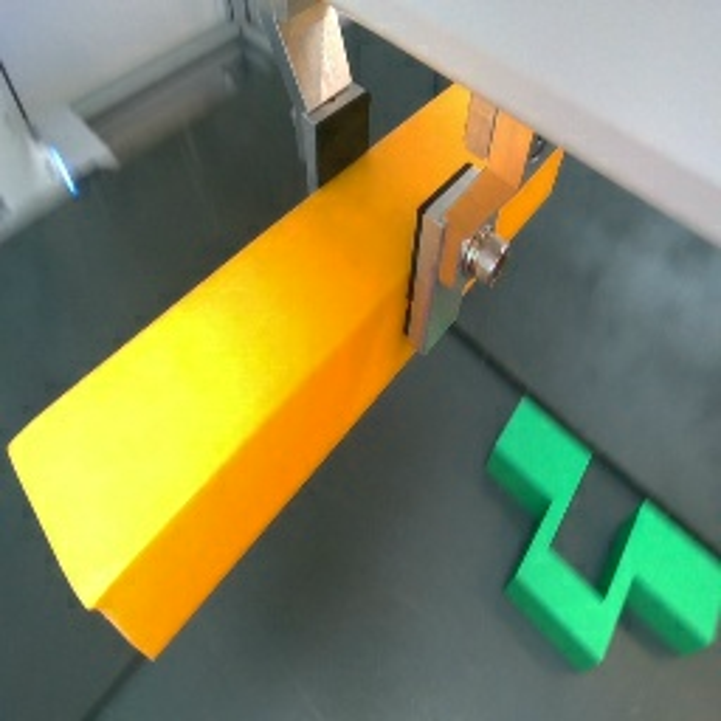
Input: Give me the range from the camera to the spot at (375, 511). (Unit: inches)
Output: roughly 13.6 in
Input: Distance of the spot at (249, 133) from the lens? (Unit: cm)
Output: roughly 32.2 cm
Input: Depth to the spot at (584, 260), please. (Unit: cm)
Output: roughly 36.3 cm
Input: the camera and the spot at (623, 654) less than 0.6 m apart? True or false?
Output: true
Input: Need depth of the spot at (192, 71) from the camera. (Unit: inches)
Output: roughly 26.5 in
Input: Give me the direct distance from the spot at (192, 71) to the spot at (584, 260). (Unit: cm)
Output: roughly 60.1 cm
